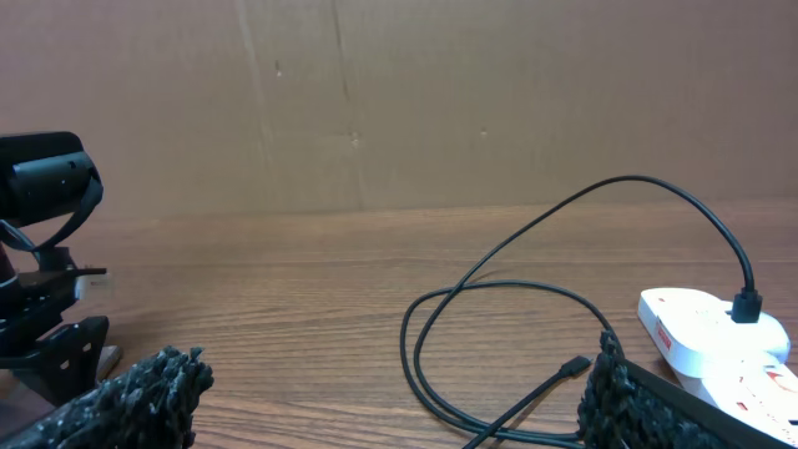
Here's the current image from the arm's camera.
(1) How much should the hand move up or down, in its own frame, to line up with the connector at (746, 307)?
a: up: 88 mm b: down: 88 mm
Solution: b
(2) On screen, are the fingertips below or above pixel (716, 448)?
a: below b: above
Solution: b
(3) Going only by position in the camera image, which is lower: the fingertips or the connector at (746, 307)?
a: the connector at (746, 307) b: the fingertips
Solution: b
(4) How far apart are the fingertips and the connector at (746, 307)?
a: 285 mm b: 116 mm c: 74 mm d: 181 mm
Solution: a
